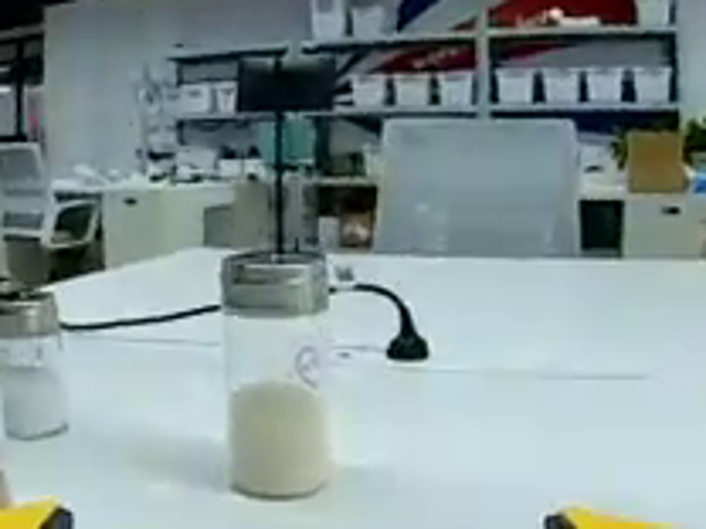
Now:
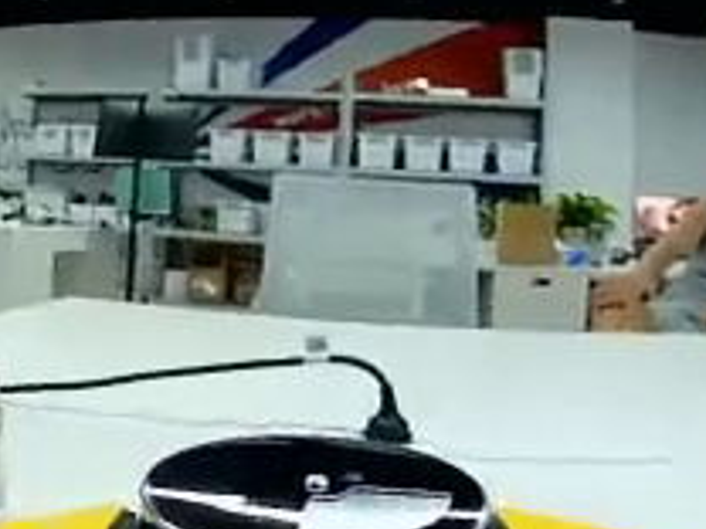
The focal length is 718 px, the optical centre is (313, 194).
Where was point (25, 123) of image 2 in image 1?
[170, 85]
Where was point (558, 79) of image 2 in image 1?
[688, 2]
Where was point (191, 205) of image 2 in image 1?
[339, 152]
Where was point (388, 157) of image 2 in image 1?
[527, 91]
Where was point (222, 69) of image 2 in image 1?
[356, 17]
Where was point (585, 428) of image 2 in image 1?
[594, 349]
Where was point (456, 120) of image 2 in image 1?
[591, 50]
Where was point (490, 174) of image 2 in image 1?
[628, 103]
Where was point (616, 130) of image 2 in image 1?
out of view
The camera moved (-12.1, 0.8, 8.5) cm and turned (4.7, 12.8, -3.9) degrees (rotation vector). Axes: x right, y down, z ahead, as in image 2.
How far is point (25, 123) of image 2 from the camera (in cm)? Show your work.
Match in image 1: (170, 85)
Lens distortion: too large to triangulate
Depth by eye ≈ 530.2 cm
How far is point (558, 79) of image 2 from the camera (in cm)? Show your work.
Match in image 1: (688, 2)
Lens distortion: too large to triangulate
Depth by eye ≈ 513.6 cm
